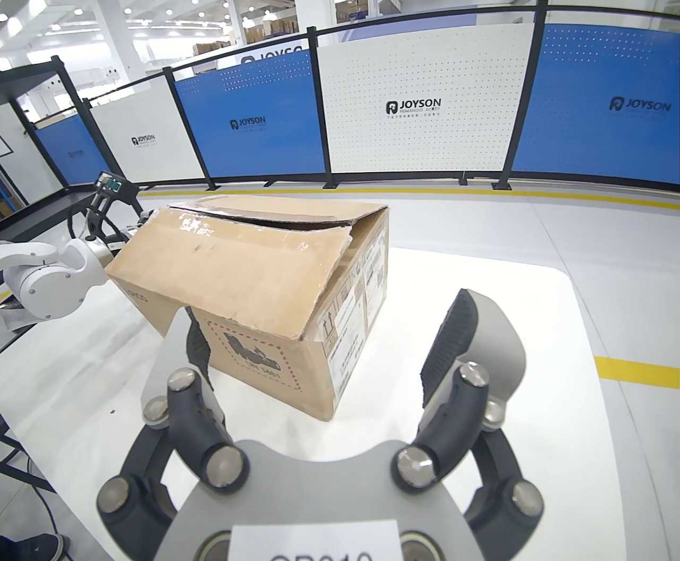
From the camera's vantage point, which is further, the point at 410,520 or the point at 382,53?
the point at 382,53

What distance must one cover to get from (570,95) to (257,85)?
2357mm

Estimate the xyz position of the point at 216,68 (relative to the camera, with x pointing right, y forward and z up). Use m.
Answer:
(-1.002, 2.158, 1.874)

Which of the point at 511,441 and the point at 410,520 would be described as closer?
the point at 410,520

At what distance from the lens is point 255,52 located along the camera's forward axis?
1.998 m

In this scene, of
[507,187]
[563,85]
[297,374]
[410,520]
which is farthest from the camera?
[507,187]

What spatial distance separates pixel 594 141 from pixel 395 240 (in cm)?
166.4

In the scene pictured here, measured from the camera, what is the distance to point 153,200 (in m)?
2.971

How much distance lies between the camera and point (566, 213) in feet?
5.382

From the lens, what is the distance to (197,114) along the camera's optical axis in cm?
242.4

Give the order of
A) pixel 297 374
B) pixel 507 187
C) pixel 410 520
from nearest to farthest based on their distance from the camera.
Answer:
pixel 410 520 < pixel 297 374 < pixel 507 187

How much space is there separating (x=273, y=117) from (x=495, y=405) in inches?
106.43

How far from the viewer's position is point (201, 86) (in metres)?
2.240

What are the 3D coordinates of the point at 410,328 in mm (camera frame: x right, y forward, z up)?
(117, 380, -73)

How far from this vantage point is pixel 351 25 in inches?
67.85

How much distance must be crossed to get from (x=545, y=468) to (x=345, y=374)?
21.9 cm

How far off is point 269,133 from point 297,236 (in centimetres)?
253.4

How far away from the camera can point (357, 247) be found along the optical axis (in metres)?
0.275

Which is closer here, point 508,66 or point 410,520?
point 410,520

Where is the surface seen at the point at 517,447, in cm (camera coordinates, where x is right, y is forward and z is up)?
(19.0, 24.9, -16.8)

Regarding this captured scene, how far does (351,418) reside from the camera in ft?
0.982

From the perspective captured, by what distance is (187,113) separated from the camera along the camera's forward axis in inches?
96.03
